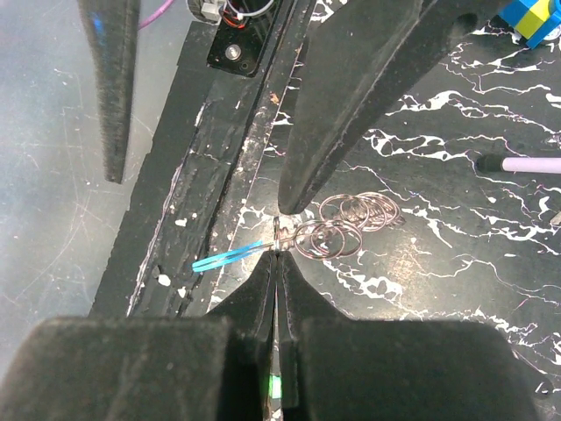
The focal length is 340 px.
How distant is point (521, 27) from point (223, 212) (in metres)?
0.381

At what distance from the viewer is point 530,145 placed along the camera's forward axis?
0.356 metres

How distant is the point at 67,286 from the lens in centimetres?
46.5

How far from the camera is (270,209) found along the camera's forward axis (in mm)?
413

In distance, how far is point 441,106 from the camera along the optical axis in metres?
0.380

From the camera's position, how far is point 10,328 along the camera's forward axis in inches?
18.93

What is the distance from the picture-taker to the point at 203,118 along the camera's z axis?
0.445m

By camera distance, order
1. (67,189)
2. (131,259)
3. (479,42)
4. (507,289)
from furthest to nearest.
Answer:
(67,189), (131,259), (479,42), (507,289)

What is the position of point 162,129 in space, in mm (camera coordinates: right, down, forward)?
(-157, -112, 455)

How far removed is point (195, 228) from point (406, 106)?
0.956 ft

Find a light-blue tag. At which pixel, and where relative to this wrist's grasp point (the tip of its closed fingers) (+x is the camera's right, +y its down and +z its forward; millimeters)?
(230,255), offset (-61, 31, 273)

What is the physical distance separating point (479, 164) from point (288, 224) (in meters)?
0.216

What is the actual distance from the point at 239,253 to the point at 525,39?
39.5cm

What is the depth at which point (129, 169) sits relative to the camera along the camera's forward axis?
461mm

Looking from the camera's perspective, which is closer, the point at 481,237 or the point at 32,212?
the point at 481,237

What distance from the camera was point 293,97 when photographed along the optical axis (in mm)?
420

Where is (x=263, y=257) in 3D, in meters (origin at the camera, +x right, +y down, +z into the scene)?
(-0.007, 0.017, 0.135)

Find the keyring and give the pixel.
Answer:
(346,224)

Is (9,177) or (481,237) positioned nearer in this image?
(481,237)
